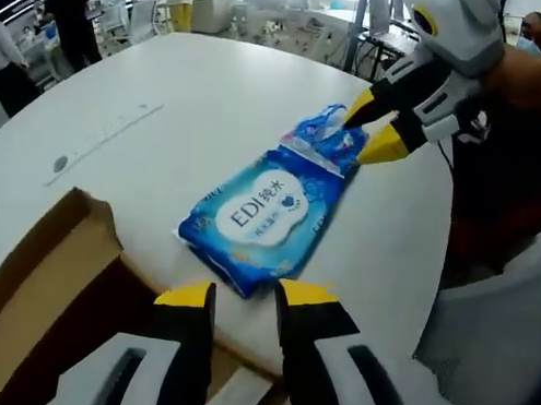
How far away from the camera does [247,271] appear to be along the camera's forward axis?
197mm

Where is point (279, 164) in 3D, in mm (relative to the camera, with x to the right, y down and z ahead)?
(11, -47, 284)

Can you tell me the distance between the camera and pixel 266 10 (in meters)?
2.682

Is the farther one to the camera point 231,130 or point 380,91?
point 231,130

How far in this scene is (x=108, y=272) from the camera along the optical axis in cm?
13.7

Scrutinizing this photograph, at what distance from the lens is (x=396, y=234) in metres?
0.276

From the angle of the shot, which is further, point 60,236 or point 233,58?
point 233,58

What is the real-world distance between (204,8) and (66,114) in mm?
3763

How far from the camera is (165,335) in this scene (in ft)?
0.210

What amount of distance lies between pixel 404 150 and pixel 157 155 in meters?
0.326

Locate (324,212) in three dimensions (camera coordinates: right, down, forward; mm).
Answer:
(60, 11, 254)

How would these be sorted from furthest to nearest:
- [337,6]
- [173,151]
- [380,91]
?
1. [337,6]
2. [173,151]
3. [380,91]

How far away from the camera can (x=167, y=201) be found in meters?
0.275

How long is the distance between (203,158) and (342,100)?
335mm

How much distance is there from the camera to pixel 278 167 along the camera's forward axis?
11.11 inches

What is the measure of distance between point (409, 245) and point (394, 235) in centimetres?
2.8

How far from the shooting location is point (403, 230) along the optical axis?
11.00 inches

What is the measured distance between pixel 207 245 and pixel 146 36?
253.0 cm

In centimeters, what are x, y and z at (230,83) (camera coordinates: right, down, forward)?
(-8.8, -26.9, 46.7)

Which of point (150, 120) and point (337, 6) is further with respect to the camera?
point (337, 6)

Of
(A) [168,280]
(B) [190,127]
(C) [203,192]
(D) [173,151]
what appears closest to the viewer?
(A) [168,280]

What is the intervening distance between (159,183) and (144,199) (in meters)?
0.030

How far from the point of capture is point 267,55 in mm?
597
